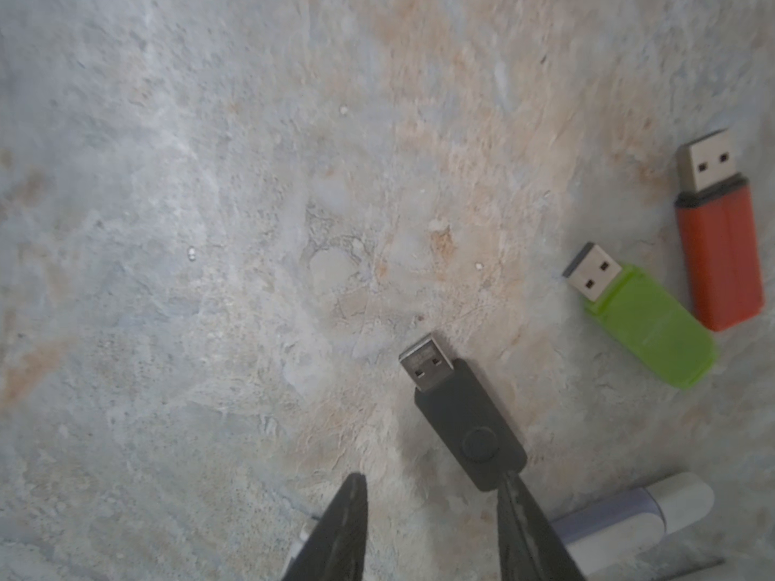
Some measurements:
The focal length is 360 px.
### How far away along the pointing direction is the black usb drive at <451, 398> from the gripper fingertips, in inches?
0.8in

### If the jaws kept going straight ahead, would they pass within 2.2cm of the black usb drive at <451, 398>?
Yes

